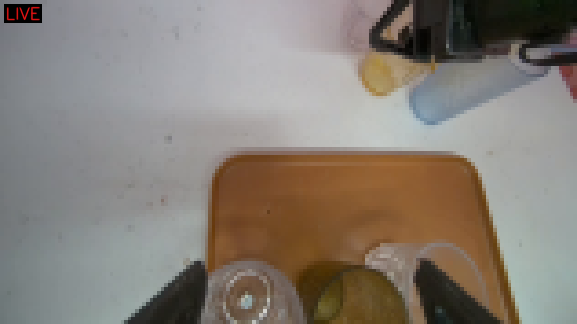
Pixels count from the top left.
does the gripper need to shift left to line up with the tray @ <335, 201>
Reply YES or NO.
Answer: NO.
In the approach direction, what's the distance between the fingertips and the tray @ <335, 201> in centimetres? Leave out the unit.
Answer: 15.3
